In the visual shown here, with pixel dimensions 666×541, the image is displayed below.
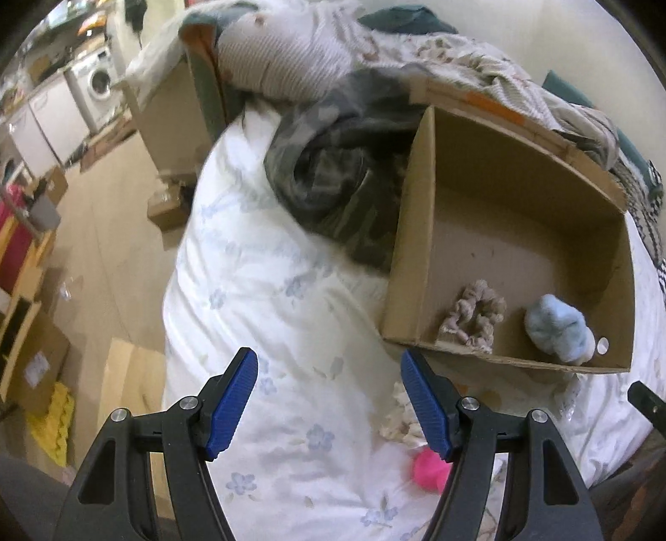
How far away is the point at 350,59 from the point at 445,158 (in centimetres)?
30.8

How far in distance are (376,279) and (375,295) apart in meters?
0.017

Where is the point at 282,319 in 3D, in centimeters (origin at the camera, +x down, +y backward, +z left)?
(4.1, -21.2, 4.2)

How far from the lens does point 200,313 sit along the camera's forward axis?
8.29 inches

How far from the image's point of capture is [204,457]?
0.055 metres

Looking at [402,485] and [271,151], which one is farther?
[271,151]

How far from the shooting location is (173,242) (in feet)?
2.649

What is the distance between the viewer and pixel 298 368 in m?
0.194

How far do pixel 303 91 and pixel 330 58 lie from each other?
0.079m

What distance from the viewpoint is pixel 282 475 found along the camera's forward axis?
0.150 m

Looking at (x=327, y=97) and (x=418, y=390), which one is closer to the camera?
(x=418, y=390)

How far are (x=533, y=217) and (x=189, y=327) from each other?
400mm

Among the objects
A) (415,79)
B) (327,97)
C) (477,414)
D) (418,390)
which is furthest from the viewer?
(415,79)

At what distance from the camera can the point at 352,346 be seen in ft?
0.671

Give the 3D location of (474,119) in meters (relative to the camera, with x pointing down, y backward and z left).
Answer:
(-0.125, -0.164, -0.116)

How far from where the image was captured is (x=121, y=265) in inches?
30.02

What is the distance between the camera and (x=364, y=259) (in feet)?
0.806

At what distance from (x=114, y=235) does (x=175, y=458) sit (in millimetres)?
1216

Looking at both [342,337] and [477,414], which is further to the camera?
[342,337]

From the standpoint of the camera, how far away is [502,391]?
188 millimetres

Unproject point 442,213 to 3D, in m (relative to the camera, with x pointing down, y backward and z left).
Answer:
(-0.061, -0.254, -0.116)

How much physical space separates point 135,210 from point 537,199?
1.311 meters

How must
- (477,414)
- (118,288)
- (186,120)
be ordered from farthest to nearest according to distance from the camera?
1. (118,288)
2. (186,120)
3. (477,414)
